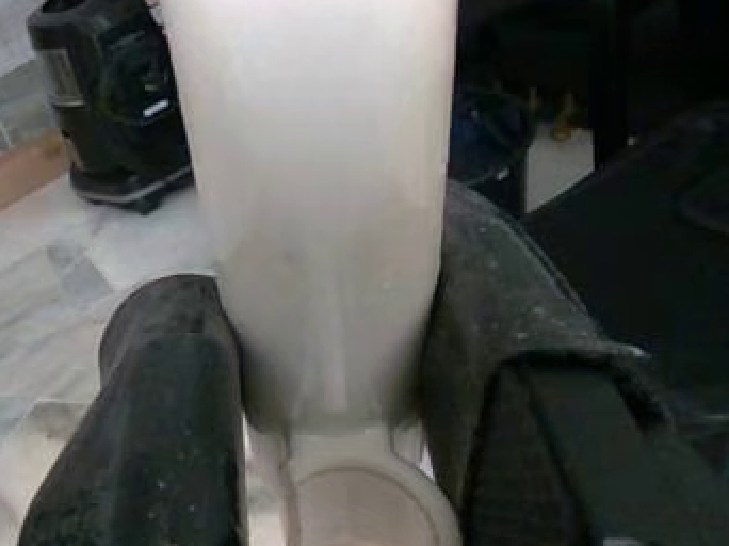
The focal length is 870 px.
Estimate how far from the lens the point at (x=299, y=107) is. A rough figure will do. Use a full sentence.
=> Looking through the camera, the point at (x=299, y=107) is about 7 centimeters away.
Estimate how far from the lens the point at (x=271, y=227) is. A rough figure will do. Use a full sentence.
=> Looking through the camera, the point at (x=271, y=227) is about 7 centimeters away.
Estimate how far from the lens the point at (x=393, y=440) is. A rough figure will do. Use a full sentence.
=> Looking through the camera, the point at (x=393, y=440) is about 9 centimeters away.
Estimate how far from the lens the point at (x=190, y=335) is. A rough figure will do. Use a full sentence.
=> Looking through the camera, the point at (x=190, y=335) is about 8 centimeters away.
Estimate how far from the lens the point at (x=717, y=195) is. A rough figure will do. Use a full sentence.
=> Looking through the camera, the point at (x=717, y=195) is about 100 centimeters away.
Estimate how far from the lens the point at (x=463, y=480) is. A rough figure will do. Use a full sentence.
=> Looking through the camera, the point at (x=463, y=480) is about 8 centimeters away.
